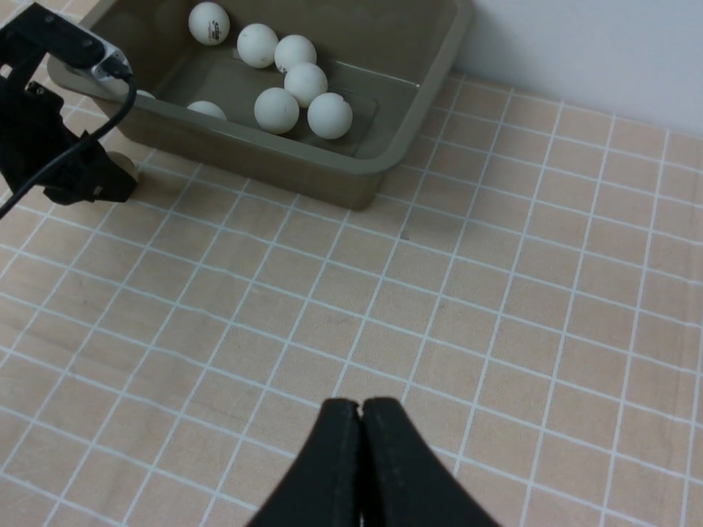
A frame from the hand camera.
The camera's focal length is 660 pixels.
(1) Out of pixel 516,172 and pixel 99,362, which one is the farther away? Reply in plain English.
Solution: pixel 516,172
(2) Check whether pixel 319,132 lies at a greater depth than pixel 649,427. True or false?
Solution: True
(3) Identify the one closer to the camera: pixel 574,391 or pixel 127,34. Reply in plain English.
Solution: That would be pixel 574,391.
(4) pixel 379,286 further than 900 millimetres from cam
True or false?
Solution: False
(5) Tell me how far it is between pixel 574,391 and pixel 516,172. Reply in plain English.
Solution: I'd say 204 millimetres.
